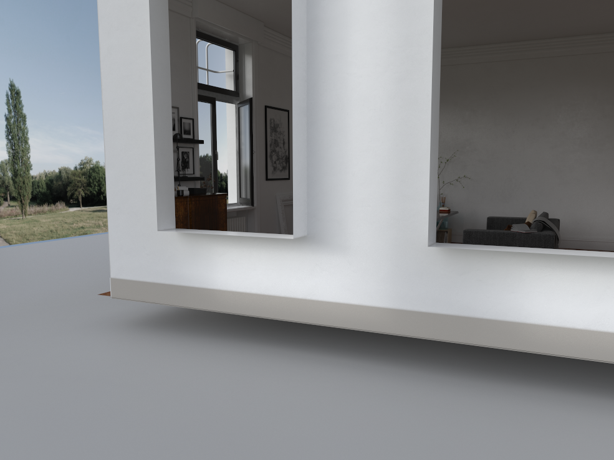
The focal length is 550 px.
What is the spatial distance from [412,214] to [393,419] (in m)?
1.79

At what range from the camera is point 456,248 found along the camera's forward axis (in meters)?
4.57

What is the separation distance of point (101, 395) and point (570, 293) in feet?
13.2

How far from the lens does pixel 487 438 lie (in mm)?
3950

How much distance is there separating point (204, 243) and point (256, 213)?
366cm

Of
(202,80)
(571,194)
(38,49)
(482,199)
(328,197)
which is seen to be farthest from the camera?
(482,199)

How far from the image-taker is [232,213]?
9.70m

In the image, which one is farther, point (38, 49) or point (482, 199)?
point (482, 199)

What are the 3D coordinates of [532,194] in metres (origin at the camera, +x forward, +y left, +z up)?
(10.91, -4.46, 0.70)

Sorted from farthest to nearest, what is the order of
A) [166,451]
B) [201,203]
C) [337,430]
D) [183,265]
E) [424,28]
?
1. [201,203]
2. [183,265]
3. [424,28]
4. [337,430]
5. [166,451]

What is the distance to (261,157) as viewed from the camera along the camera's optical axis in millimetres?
9768

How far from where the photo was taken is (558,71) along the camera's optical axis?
1050cm

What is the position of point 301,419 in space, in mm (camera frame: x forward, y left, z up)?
(4276, 43, -1474)

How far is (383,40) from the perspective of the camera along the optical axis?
4952 millimetres

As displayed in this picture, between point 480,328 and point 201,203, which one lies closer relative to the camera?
point 480,328

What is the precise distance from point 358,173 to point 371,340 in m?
2.11

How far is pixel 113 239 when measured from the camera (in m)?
6.62

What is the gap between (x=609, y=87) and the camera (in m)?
10.2

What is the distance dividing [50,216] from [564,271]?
28.0 ft

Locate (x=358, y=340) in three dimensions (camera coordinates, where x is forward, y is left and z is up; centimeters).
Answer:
(627, -58, -126)

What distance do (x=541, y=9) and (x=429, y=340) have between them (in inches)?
225

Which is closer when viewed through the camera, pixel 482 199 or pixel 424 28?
pixel 424 28

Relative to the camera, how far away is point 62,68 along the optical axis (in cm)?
993
